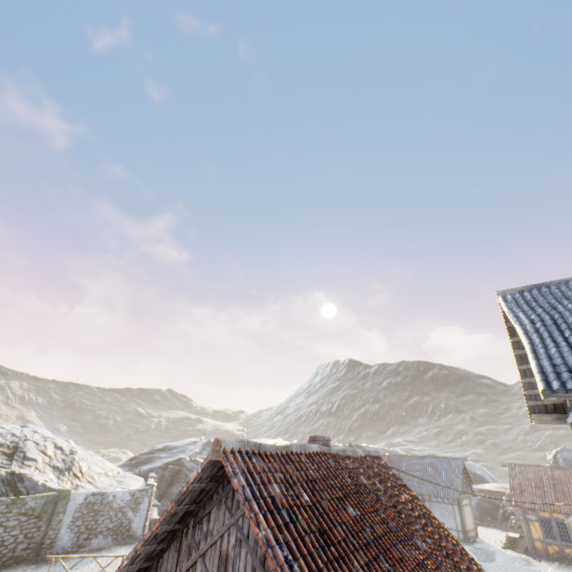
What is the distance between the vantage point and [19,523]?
1578cm

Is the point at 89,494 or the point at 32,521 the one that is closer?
the point at 32,521

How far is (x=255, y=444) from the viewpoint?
5.63m

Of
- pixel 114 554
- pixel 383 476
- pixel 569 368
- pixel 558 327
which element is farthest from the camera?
pixel 114 554

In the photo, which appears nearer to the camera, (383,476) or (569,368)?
(569,368)

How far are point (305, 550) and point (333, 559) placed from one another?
530 millimetres

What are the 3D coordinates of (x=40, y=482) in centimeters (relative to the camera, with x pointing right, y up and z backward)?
(-1562, -1249, -1879)

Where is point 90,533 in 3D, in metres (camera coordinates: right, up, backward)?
(-12.03, -15.23, -18.18)

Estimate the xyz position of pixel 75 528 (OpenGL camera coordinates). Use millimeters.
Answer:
(-12572, -14514, -17652)

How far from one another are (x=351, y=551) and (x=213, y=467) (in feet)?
8.76

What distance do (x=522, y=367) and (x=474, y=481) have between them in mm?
47846

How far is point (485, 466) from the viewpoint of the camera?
60701 millimetres

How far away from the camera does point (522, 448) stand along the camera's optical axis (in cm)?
7031

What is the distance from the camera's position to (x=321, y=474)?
6441 mm

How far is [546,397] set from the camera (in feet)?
16.4

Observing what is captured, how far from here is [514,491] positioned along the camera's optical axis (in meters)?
24.0

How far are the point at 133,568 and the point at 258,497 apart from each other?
2.98 m

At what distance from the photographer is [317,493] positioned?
575cm

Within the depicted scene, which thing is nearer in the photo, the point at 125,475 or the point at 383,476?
the point at 383,476

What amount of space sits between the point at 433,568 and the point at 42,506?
20.9m

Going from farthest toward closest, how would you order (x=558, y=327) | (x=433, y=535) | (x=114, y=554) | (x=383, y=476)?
(x=114, y=554), (x=383, y=476), (x=433, y=535), (x=558, y=327)

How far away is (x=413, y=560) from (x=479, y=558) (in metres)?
22.4

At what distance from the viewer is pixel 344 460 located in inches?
316
